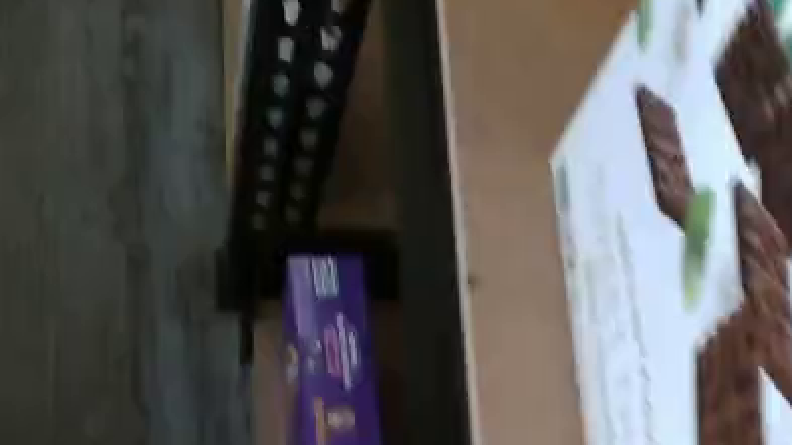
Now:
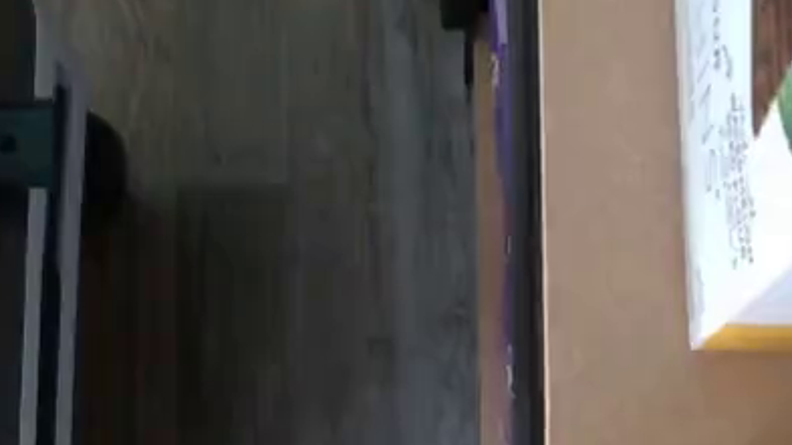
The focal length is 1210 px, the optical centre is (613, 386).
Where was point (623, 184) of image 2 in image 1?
out of view
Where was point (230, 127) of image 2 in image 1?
out of view
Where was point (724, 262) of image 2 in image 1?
out of view
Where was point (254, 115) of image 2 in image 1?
[18, 400]
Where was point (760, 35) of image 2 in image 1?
out of view
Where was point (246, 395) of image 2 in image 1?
out of view
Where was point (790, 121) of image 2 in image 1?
out of view
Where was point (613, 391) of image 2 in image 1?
out of view
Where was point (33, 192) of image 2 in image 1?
out of view
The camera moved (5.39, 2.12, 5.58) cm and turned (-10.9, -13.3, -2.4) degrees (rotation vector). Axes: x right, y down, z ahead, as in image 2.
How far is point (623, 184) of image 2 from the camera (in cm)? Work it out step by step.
Same point in image 1: out of view, so can't triangulate
Depth: about 25.1 cm
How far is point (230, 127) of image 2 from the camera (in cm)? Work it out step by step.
Same point in image 1: out of view, so can't triangulate
Depth: about 98.1 cm
